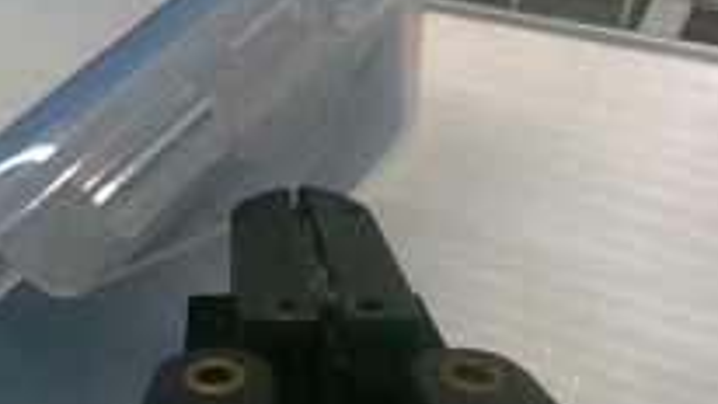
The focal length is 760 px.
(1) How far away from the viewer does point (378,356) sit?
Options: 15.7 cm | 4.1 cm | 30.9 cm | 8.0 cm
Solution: 8.0 cm
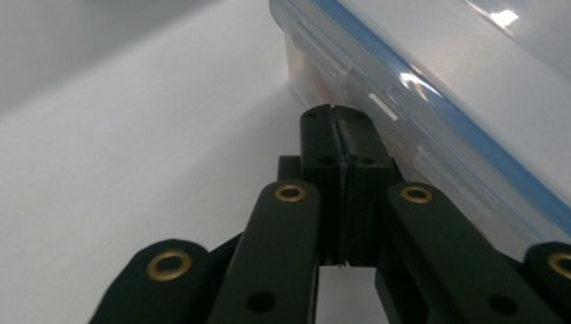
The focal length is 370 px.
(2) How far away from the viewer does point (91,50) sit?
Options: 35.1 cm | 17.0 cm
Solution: 17.0 cm
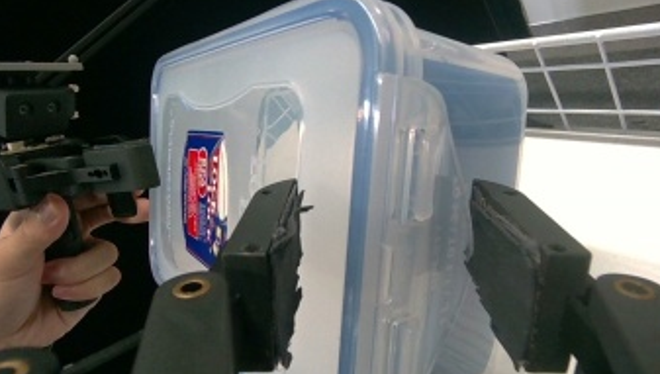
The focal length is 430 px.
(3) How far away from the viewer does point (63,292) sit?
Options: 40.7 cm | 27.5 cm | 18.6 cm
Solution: 27.5 cm
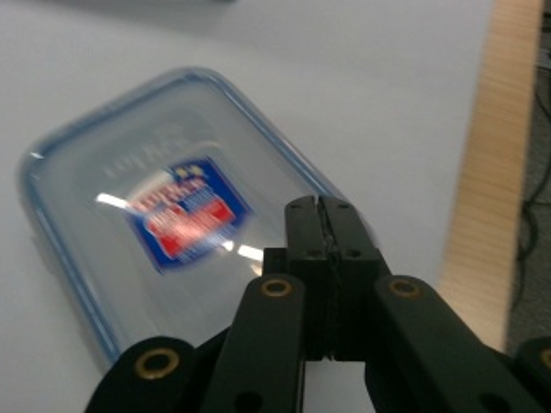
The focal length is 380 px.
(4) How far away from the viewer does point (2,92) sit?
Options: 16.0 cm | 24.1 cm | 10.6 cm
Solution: 24.1 cm
